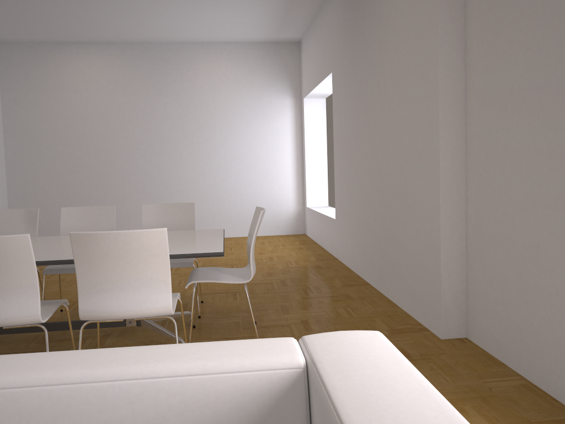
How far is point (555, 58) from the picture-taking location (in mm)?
2382

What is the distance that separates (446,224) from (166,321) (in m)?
2.32

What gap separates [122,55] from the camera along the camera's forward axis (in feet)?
28.0

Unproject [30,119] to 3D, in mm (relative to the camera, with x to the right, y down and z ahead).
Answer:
(-4329, -1412, 8408)

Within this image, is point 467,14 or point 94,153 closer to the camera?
point 467,14

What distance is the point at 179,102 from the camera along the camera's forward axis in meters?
8.68

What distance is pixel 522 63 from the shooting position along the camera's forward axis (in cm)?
265

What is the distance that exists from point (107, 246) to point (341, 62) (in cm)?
425

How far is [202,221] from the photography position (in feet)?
29.1

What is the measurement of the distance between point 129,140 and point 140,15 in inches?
91.4

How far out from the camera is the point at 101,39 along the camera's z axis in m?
8.30

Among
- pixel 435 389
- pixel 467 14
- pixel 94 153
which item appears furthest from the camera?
pixel 94 153

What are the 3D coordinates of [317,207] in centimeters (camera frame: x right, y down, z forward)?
(62, 10, 866)

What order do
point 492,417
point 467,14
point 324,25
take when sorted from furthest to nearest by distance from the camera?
point 324,25 → point 467,14 → point 492,417

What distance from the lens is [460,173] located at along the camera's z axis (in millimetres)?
3317

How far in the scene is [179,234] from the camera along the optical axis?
3.83m

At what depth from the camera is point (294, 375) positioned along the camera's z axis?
89 centimetres

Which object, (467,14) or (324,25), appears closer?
(467,14)

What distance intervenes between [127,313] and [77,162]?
6.76 meters

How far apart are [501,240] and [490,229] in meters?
0.13

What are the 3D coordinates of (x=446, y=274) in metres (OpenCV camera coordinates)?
(1.12, 0.50, 3.35)

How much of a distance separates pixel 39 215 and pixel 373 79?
21.5ft

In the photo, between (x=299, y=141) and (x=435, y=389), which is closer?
(x=435, y=389)
